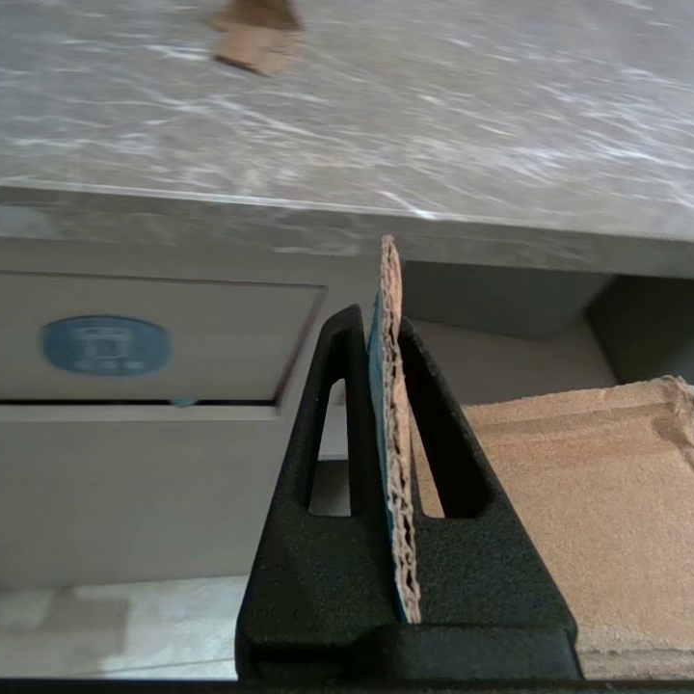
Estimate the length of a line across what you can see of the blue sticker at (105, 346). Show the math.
Actual size ≈ 9.7 cm
Edges: (42, 346), (170, 346)
Apparent size = 170 − 42 = 128 px
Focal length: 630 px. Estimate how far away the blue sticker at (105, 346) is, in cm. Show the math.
Depth = focal length × actual size ÷ apparent size = 630 × 9.7 ÷ 128 = 47.7 cm
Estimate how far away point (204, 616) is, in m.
1.03
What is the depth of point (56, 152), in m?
0.32
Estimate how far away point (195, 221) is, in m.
0.34
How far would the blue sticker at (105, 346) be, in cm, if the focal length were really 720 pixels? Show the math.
Depth = focal length × actual size ÷ apparent size = 720 × 9.7 ÷ 128 = 54.6 cm
